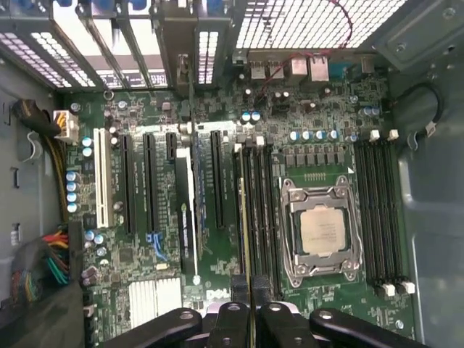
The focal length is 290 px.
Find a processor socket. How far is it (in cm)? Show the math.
Location: (322, 232)
Edges: (315, 187), (324, 274)
Apparent size = sqrt((324 - 315)^2 + (274 - 187)^2) = 87 px
True size: about 8.3 cm
Distance from the camera = focal length * true size / apparent size = 290 * 8.3 / 87 = 27.7 cm
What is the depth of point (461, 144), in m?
0.227
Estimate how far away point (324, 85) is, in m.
0.270
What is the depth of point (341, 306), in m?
0.276
